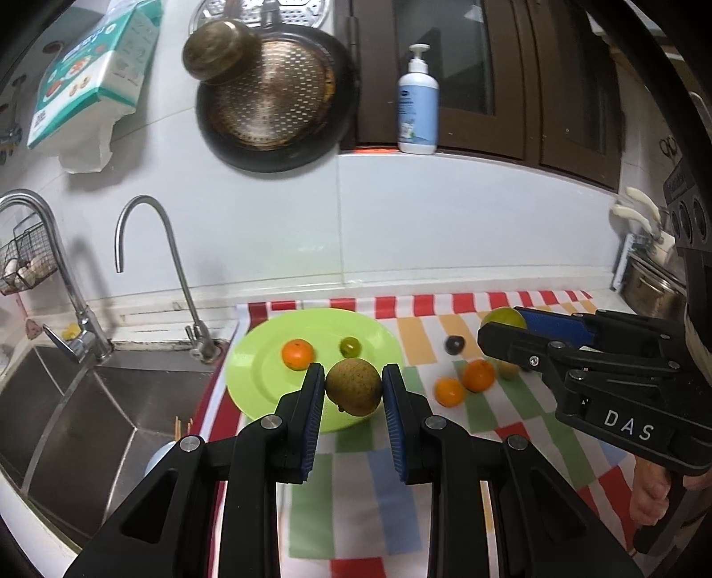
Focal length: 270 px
the yellow-green fruit at [354, 388] broader than 1 cm
(yes/no)

Yes

hey which is further back, the yellow-green fruit at [354, 388] or the striped cloth

The striped cloth

What's the as-the-crow-flies distance from the green fruit at [349, 346] to the yellow-green fruit at [354, 388]?

22.7 cm

